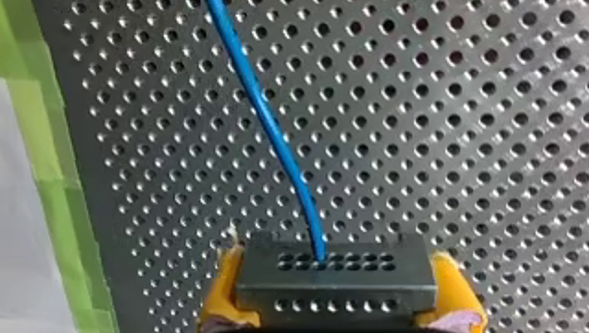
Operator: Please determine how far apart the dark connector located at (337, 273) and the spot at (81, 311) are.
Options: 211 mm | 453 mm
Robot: 453 mm
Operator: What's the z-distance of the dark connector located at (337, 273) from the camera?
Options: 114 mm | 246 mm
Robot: 114 mm
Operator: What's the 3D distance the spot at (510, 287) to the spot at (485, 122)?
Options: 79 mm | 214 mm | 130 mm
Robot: 130 mm
